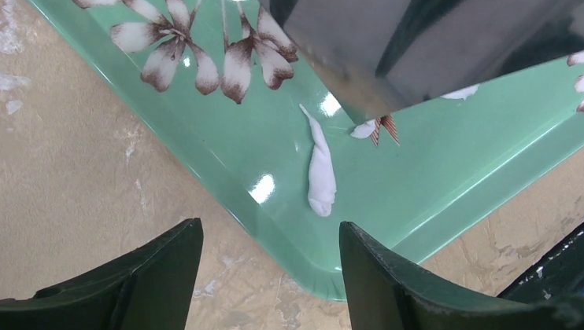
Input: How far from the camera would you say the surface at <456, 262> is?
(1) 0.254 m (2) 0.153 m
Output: 1
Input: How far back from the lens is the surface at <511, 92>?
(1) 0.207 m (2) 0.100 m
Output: 1
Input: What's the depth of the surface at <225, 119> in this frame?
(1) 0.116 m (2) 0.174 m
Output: 2
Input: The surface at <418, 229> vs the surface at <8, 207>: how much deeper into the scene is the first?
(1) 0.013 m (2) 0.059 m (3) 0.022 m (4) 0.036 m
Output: 2
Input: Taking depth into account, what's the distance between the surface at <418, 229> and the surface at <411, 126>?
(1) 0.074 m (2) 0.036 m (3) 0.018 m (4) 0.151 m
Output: 1
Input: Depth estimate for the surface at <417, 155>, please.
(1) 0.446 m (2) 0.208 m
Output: 2
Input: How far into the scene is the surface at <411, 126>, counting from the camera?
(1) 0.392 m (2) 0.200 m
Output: 2
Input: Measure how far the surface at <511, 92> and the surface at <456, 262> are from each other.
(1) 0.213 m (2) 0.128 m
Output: 2
